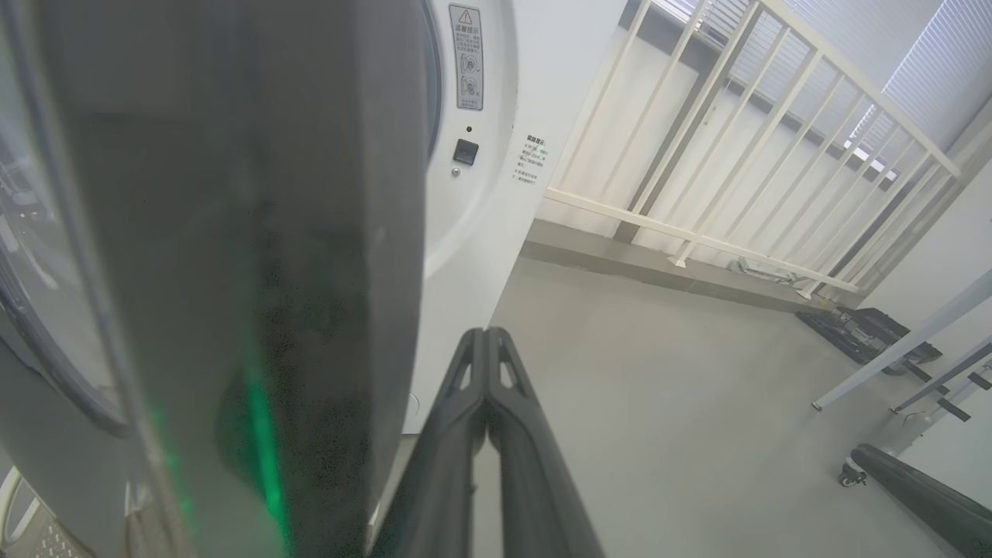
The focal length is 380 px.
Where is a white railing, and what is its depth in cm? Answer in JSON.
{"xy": [828, 241], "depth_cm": 176.5}
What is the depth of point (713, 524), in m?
0.684
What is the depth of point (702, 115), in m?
1.263
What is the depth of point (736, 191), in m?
1.468
